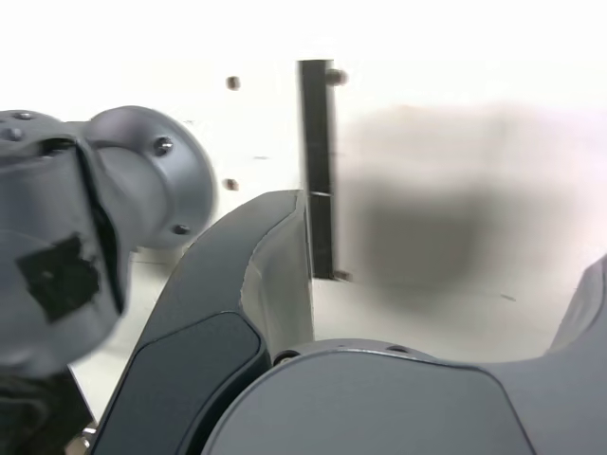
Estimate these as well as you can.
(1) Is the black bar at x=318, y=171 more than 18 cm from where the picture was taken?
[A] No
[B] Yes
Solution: B
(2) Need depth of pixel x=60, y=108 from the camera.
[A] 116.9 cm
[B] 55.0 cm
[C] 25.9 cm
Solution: C
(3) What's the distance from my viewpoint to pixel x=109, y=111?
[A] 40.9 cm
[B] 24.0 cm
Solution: B
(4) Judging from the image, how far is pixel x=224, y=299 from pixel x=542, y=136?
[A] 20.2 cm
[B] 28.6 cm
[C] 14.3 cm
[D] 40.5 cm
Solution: A
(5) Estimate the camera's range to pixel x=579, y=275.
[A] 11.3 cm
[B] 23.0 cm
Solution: B
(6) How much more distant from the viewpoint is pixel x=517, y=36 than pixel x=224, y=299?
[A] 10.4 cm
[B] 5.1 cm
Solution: A
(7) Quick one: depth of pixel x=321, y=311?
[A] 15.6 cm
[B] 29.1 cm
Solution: B
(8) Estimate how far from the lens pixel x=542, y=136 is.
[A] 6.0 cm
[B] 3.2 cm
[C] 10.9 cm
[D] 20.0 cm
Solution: D
